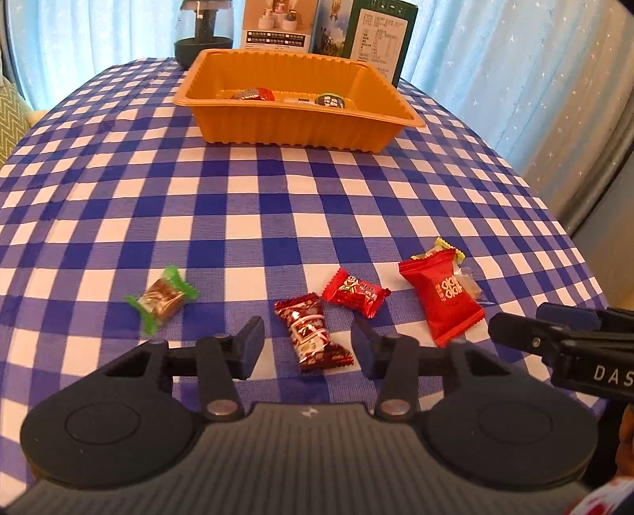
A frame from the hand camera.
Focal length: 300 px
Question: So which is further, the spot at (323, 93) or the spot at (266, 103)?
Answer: the spot at (323, 93)

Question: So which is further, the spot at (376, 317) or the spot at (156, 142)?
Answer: the spot at (156, 142)

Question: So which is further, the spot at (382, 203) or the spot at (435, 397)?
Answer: the spot at (382, 203)

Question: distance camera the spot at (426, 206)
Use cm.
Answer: approximately 29.5 centimeters

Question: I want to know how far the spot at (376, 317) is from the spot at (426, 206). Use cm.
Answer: approximately 15.6 centimeters

